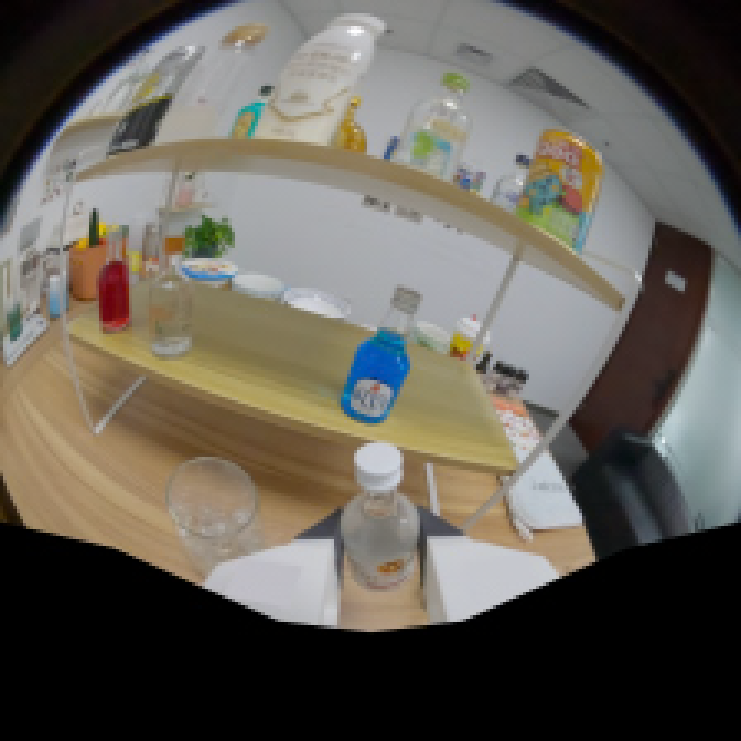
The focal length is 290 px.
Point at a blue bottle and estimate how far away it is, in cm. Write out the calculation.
Location: (378, 372)
Edge pixels: (357, 419), (413, 292)
Apparent size = √((413 − 357)² + (419 − 292)²) = 139 px
Physical size ≈ 9.7 cm
Depth = focal length × physical size ÷ apparent size = 290 × 9.7 ÷ 139 = 20.2 cm
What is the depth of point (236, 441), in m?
0.343
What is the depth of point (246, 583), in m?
0.058
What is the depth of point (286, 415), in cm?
19.5
